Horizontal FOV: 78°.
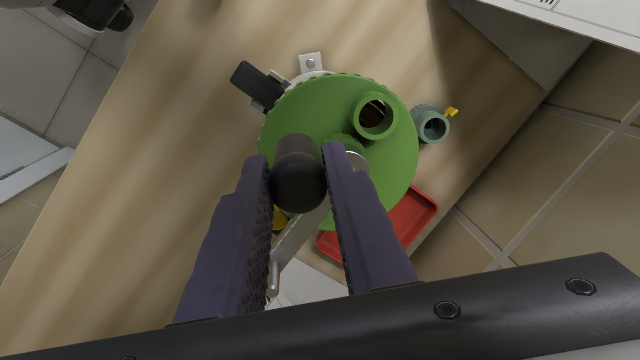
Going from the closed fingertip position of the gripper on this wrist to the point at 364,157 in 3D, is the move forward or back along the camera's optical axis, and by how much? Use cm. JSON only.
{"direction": "forward", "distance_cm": 5.5}

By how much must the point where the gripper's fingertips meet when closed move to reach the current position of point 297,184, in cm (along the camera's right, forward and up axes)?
(0.2, -2.8, -0.8)

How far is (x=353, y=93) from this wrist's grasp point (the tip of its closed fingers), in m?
0.097

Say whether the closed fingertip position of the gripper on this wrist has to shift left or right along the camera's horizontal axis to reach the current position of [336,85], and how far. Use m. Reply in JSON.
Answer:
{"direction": "right", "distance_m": 0.023}

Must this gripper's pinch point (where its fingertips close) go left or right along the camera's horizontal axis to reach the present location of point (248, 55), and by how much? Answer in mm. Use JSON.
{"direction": "left", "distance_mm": 64}

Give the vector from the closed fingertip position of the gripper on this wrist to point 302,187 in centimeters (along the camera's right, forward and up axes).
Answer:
(0.4, -2.7, -0.9)

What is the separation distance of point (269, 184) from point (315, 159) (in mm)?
25

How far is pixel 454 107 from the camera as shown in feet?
1.516

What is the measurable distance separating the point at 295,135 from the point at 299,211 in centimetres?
5.1

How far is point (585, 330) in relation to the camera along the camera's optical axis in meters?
0.062

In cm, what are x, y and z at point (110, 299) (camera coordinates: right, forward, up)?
(-26.5, 50.3, -15.1)

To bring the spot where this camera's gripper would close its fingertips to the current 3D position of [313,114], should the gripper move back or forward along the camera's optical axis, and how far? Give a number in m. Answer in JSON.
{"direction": "forward", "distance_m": 0.073}

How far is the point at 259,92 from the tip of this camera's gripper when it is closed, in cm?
14.6

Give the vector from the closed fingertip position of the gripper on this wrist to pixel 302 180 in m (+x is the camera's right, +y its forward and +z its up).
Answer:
(0.004, -0.029, -0.006)

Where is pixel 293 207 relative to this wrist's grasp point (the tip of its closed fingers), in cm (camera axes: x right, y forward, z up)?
(0.0, -2.3, -1.8)

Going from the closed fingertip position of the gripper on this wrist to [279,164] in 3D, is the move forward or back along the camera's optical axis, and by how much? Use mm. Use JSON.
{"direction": "back", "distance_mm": 27}

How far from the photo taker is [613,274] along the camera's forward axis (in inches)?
2.83

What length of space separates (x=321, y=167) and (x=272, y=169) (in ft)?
0.075

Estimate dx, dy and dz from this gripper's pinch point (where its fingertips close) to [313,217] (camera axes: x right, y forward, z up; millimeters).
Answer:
(7, 67, -31)

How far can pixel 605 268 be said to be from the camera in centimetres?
7.4
